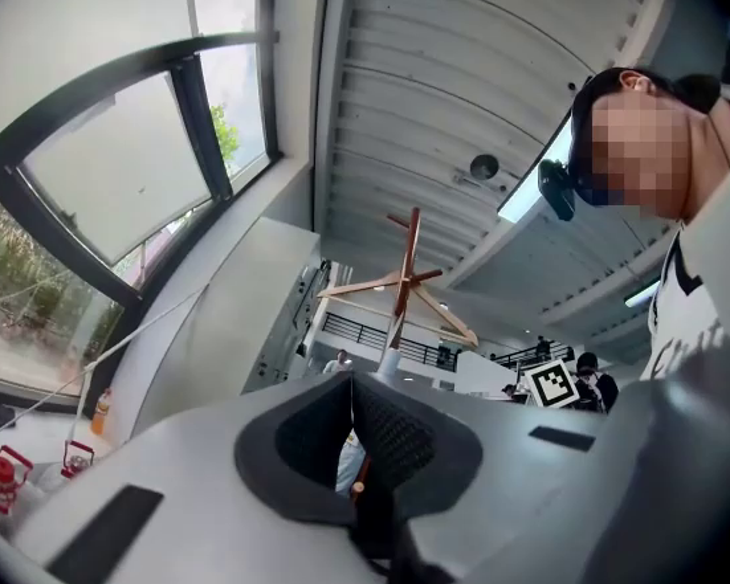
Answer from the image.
Query: From where this photo was taken, how far away is the point at (232, 178)?
[a] 0.7 m
[b] 1.2 m
Result: b
Query: From where this photo was taken, how far away is the point at (270, 256)?
[a] 1.0 m
[b] 3.9 m
[c] 0.5 m
[d] 2.0 m
Result: a
Query: From where this photo was taken, how far away is the point at (421, 106)?
[a] 4.9 m
[b] 1.2 m
[c] 2.4 m
[d] 0.6 m
Result: b
Query: From where this photo was taken, how far away is the point at (298, 213)?
[a] 1.8 m
[b] 3.6 m
Result: a
Query: From where this photo was taken, how far away is the point at (464, 240)?
[a] 1.1 m
[b] 0.5 m
[c] 2.2 m
Result: c
